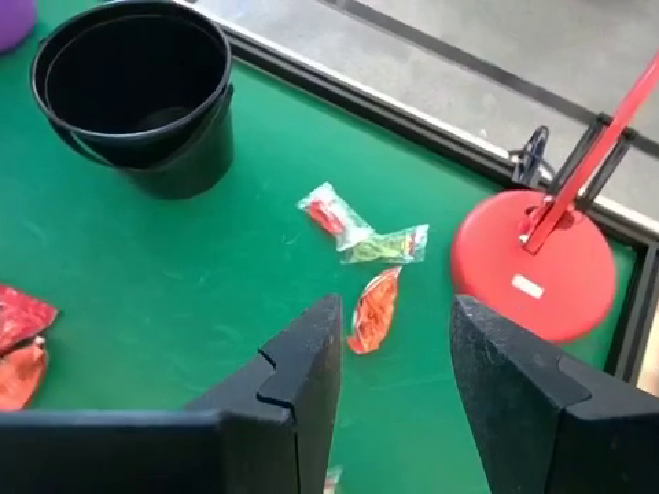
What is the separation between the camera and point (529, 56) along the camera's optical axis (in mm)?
1669

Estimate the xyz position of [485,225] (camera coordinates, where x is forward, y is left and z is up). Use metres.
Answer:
(0.399, -0.142, 0.019)

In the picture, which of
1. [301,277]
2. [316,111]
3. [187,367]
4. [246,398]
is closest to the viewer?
[246,398]

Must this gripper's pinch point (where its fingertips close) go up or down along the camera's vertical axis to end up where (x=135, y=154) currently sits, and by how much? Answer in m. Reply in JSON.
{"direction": "up", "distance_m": 0.087}

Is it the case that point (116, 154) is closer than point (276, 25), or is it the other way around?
point (116, 154)

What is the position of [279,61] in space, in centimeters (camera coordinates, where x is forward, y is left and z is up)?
(49.7, 5.4, 20.5)

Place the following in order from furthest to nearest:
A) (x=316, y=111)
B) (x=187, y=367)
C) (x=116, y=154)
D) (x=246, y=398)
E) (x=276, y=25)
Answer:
(x=276, y=25)
(x=316, y=111)
(x=187, y=367)
(x=116, y=154)
(x=246, y=398)

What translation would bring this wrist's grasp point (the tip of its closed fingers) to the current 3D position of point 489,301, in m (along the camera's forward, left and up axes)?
(0.262, -0.116, -0.028)

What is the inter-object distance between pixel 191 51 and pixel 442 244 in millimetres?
291

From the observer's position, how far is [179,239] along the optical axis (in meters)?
0.420

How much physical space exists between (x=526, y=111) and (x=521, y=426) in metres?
1.711

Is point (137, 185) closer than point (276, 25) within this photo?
Yes

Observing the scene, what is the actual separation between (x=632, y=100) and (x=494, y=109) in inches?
53.42

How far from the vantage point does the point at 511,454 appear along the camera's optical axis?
72 millimetres

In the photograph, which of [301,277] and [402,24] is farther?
[402,24]

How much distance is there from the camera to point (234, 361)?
1.226 ft

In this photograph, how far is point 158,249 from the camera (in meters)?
0.416

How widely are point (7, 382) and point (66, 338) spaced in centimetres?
4.7

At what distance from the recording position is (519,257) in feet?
1.254

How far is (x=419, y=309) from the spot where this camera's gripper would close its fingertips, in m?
0.292

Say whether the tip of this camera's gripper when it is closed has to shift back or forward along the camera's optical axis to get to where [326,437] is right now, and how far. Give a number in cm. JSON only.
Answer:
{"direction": "back", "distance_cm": 2.3}

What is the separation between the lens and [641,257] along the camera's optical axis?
0.405 metres

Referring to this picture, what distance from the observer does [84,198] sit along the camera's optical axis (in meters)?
0.438

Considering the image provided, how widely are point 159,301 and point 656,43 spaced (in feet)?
7.147

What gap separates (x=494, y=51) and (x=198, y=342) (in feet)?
5.637

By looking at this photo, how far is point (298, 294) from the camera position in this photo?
398mm

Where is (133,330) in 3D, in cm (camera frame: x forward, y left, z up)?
(38.5, 16.2, -6.9)
